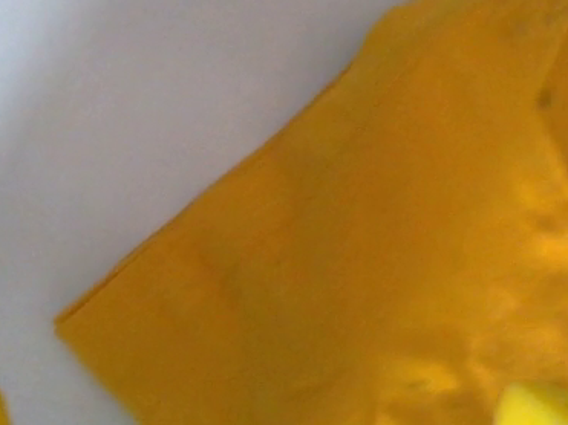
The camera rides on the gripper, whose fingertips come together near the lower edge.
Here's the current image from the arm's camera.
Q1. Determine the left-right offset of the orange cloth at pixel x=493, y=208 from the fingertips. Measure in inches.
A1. Measured sideways from the fingers, the position of the orange cloth at pixel x=493, y=208 is 2.8 in to the right.

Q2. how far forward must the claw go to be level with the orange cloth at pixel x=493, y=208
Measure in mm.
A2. The forward offset of the orange cloth at pixel x=493, y=208 from the gripper's fingertips along the gripper's axis is 84 mm.

